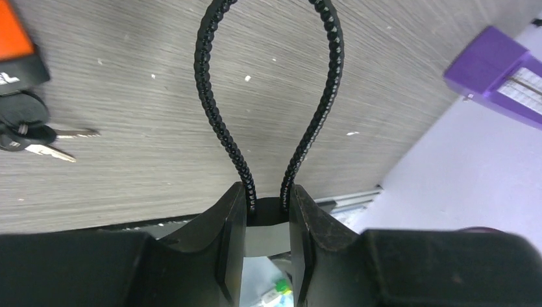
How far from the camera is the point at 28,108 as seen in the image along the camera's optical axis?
15.9 cm

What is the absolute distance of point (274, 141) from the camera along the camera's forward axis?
1.112 feet

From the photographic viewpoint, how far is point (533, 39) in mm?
532

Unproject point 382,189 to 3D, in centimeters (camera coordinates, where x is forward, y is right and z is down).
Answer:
(73.6, 29.4, 9.6)

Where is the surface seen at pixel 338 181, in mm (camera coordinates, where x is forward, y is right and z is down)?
(541, 130, 54)

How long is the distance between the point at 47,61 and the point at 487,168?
2.355 feet

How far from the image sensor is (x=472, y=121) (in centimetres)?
59.0

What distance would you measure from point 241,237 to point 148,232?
25.5 centimetres

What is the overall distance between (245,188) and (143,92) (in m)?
0.13

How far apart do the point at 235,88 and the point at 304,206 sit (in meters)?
0.17

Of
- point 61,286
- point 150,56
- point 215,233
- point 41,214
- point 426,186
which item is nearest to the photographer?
point 61,286

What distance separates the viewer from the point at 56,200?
23.2 centimetres

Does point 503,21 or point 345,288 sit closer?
point 345,288

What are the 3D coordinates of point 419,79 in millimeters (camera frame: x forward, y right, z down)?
(430, 230, -114)

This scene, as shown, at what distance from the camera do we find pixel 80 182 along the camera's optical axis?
232 mm

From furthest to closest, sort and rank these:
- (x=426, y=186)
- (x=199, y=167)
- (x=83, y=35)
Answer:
1. (x=426, y=186)
2. (x=199, y=167)
3. (x=83, y=35)

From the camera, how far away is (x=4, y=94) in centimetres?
15.0

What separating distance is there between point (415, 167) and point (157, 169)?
2.005ft

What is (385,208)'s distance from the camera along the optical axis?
0.73 meters

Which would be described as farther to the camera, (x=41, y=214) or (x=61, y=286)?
(x=41, y=214)

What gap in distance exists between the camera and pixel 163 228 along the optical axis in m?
0.34

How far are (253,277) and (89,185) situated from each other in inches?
20.37

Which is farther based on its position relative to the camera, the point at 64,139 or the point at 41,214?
the point at 41,214
